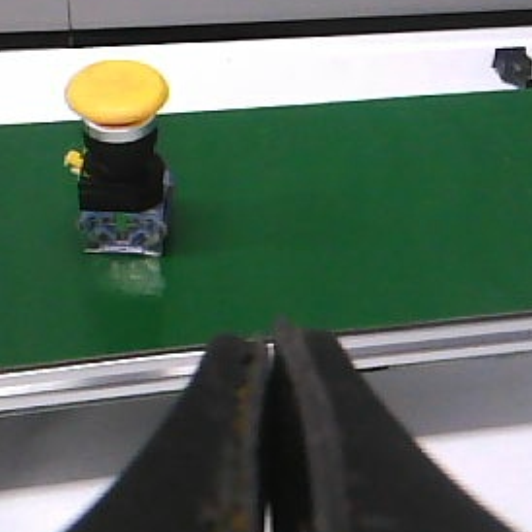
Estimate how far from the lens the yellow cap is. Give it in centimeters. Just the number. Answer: 35.7
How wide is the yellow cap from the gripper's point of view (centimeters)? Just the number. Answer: 3.7
